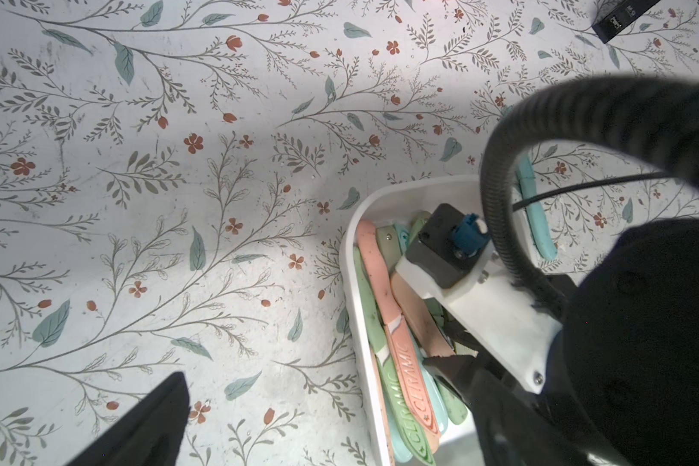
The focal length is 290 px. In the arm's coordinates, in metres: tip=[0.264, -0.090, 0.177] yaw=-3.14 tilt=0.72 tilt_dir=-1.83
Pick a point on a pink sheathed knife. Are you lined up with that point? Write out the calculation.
Pink sheathed knife: at (384, 286)
Spot straight below the gripper: (285, 326)
Error right in the picture ≈ 0.082 m
Error up in the picture ≈ 0.031 m
Picture right, in the arm's axes = (cos(yaw), sin(yaw)) = (cos(-3.14), sin(-3.14)) = (-1.000, -0.002)
Picture up, in the arm's axes = (-sin(yaw), cos(yaw)) = (0.002, -1.000)
Move = error right × picture right + error up × picture up = 0.082 × (-1.000, -0.002) + 0.031 × (0.002, -1.000) = (-0.082, -0.031) m
Goal = tip + move = (0.264, -0.090) + (-0.082, -0.031) = (0.182, -0.121) m
Distance to move = √((-0.082)² + (-0.031)²) = 0.088 m
Lined up (within 0.02 m)? 0.088 ≥ 0.02, so no
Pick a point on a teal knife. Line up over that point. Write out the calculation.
Teal knife: at (535, 214)
Spot straight below the gripper: (285, 326)
Error right in the picture ≈ 0.270 m
Error up in the picture ≈ 0.105 m
Picture right, in the arm's axes = (cos(yaw), sin(yaw)) = (cos(-3.14), sin(-3.14)) = (-1.000, -0.002)
Picture up, in the arm's axes = (-sin(yaw), cos(yaw)) = (0.002, -1.000)
Move = error right × picture right + error up × picture up = 0.270 × (-1.000, -0.002) + 0.105 × (0.002, -1.000) = (-0.270, -0.106) m
Goal = tip + move = (0.264, -0.090) + (-0.270, -0.106) = (-0.006, -0.196) m
Distance to move = √((-0.270)² + (-0.106)²) = 0.290 m
Already lined up (within 0.02 m)? 0.290 ≥ 0.02, so no
